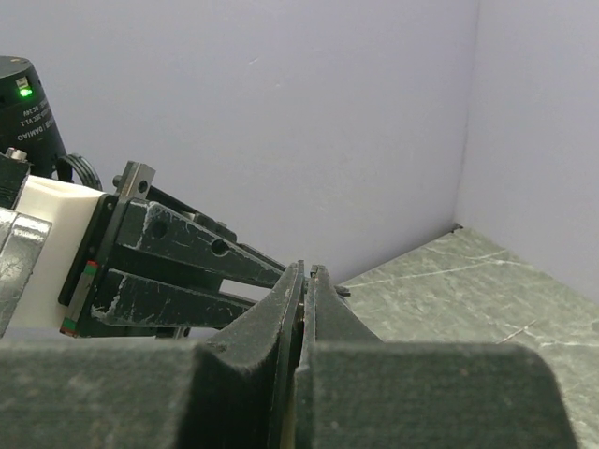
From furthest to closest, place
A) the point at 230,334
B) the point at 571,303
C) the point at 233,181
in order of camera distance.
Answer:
the point at 571,303
the point at 233,181
the point at 230,334

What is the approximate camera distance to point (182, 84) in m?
0.560

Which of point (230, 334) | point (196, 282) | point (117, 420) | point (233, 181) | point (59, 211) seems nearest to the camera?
point (117, 420)

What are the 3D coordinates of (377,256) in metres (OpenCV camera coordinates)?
(0.176, 0.072, 0.903)

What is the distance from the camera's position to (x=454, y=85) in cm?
78.6

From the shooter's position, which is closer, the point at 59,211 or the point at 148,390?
the point at 148,390

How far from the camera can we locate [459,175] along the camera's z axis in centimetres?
91.6

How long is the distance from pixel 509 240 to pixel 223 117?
647mm

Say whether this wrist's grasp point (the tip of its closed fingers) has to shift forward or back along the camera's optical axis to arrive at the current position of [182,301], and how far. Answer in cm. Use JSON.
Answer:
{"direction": "forward", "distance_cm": 4.0}

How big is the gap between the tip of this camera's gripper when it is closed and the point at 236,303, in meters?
0.070

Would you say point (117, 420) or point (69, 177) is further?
point (69, 177)

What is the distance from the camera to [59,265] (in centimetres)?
16.8

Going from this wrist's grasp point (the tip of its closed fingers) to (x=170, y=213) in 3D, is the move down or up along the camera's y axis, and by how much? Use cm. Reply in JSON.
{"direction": "up", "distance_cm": 2.3}

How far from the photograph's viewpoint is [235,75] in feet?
1.925

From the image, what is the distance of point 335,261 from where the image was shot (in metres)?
0.849

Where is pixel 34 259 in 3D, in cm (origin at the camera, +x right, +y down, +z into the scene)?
(-8.1, 1.1, 12.8)

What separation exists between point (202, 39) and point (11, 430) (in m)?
0.589

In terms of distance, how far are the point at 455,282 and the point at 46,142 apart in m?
0.757

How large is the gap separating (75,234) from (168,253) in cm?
3.7

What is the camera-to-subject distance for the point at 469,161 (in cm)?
88.1

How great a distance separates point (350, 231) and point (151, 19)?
0.508 metres

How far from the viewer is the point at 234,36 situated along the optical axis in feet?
1.848

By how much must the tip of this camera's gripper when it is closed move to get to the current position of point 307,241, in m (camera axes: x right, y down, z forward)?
(0.013, 0.015, 0.639)

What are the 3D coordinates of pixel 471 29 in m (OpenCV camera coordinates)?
(0.325, -0.369, 0.744)

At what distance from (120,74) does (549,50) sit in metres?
0.664

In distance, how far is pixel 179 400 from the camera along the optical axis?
32 millimetres

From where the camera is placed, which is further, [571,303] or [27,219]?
[571,303]
